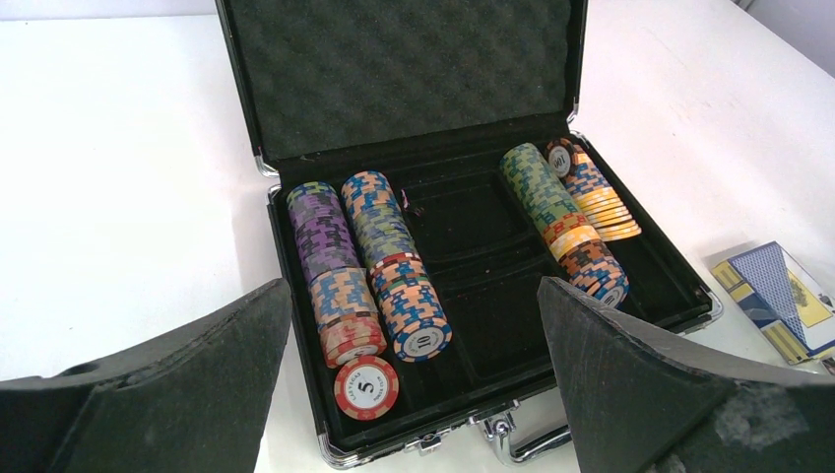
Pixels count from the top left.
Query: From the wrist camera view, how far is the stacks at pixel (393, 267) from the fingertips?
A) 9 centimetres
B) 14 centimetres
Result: B
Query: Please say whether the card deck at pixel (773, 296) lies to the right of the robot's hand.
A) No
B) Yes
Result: B
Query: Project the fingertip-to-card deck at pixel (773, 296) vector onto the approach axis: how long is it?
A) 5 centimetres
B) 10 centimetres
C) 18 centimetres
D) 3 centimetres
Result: B
